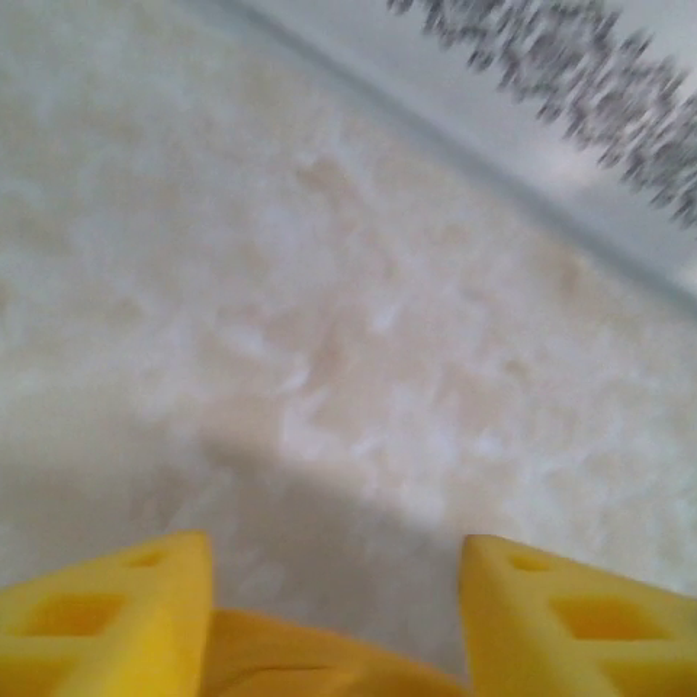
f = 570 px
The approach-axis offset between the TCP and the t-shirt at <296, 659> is 0.07 metres.
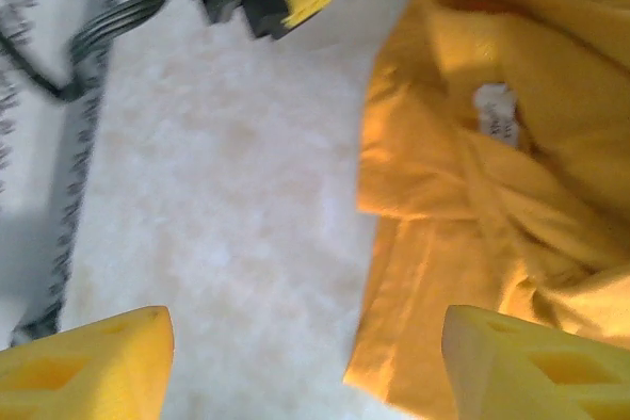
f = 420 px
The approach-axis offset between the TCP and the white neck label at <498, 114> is 0.12 metres.
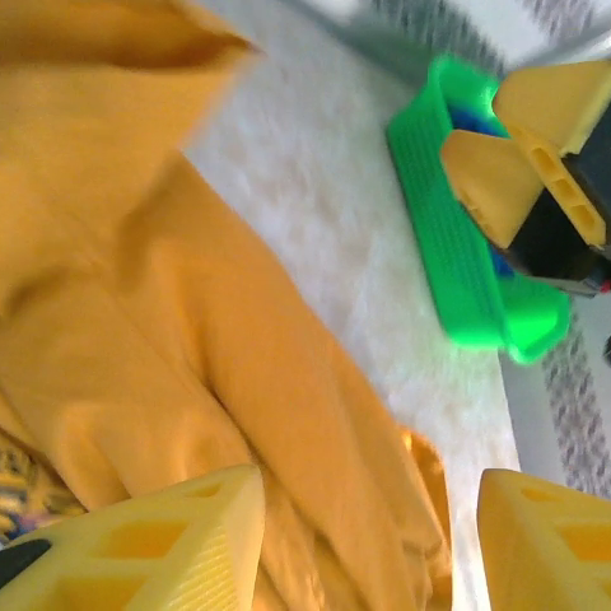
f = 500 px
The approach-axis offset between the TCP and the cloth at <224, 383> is 0.19 metres.
